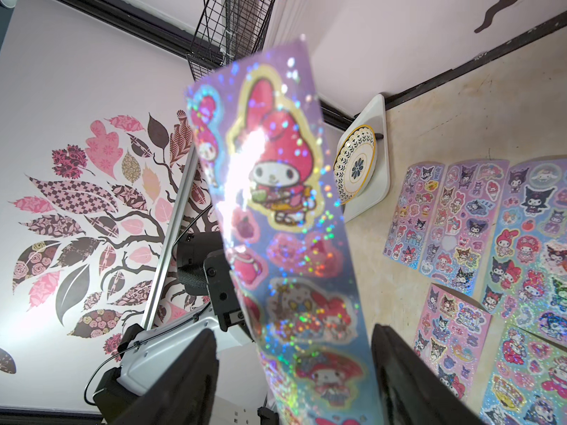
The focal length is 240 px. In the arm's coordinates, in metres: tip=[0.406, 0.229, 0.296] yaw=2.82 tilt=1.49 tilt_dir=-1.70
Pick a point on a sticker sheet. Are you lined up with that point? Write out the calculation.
Sticker sheet: pixel (467, 205)
Spot straight below the gripper: (296, 340)
Gap right in the picture ≈ 0.003 m
Gap up in the picture ≈ 0.218 m
Picture right, in the arm's axes = (cos(yaw), sin(yaw)) = (cos(2.82), sin(2.82)) = (-0.949, 0.316)
Picture up, in the arm's axes = (-sin(yaw), cos(yaw)) = (-0.316, -0.949)
Move = gap right * picture right + gap up * picture up = 0.003 * (-0.949, 0.316) + 0.218 * (-0.316, -0.949) = (-0.072, -0.206) m
New position = tip + move = (0.406, 0.229) + (-0.072, -0.206) = (0.334, 0.023) m
Length of the move = sqrt((-0.072)^2 + (-0.206)^2) = 0.218 m
Lined up (within 0.02 m)? 0.218 >= 0.02, so no
